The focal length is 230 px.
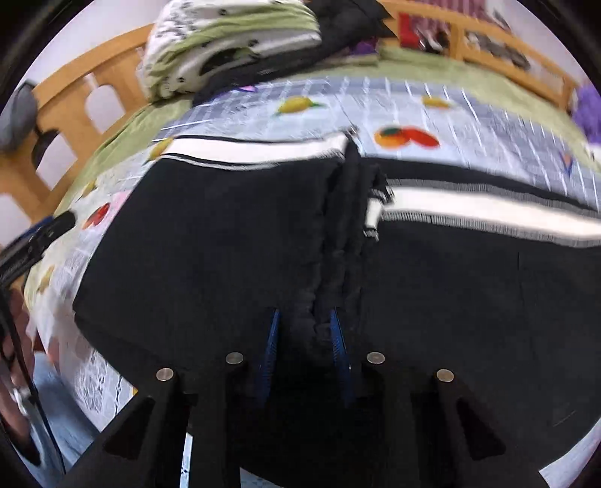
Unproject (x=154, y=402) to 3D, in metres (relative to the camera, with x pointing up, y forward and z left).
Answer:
(-0.046, 0.050, 0.047)

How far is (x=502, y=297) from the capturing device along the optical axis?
0.407 ft

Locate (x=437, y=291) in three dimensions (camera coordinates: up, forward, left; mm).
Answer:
(-24, 138, -89)

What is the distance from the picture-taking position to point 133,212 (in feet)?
0.611

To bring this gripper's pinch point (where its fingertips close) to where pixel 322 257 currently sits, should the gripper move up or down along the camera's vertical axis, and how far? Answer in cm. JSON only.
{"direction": "up", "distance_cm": 3.6}

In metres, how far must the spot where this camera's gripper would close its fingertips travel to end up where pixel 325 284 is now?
0.023

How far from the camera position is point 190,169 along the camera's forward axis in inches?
7.79

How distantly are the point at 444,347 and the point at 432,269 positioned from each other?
5.5 centimetres

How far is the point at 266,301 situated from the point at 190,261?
0.068m

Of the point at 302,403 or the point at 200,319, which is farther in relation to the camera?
the point at 200,319

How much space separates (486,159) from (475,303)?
0.212 m

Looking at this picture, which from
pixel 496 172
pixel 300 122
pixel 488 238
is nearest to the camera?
pixel 488 238

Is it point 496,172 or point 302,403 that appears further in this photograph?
point 496,172

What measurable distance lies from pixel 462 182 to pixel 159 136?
0.543 meters

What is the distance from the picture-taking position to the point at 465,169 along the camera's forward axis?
0.181 meters

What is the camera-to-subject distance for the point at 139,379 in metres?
0.114

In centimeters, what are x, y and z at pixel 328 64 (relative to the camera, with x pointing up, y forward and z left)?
(52.9, 47.5, -6.4)

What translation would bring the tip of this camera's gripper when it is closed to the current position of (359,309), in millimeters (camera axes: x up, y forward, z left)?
(3, 10, -33)

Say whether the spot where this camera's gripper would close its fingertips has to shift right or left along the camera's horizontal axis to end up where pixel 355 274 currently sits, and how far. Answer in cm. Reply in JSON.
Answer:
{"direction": "right", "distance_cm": 3.0}

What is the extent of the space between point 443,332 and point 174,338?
6.88 inches

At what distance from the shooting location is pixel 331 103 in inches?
11.96

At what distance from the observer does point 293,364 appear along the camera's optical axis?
4.33 inches

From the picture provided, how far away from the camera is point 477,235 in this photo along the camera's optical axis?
151 millimetres

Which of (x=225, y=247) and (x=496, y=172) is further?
(x=496, y=172)

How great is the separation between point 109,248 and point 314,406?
0.231m

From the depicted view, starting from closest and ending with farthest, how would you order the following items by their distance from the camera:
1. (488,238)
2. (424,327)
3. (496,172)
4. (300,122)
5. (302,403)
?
(302,403) → (424,327) → (488,238) → (496,172) → (300,122)

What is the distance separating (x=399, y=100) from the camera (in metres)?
0.303
